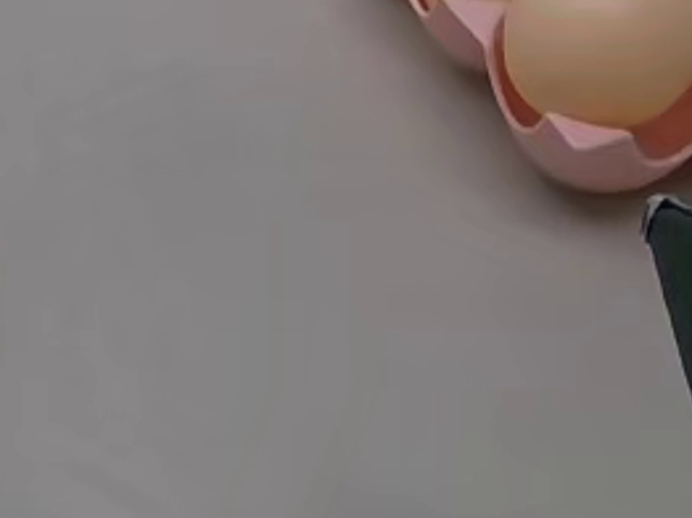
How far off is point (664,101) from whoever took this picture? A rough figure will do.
9 inches
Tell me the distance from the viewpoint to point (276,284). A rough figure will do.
8 inches
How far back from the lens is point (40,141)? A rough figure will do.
9 inches
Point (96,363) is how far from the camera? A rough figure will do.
7 inches
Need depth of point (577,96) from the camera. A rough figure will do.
8 inches
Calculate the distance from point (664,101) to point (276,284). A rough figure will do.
3 inches
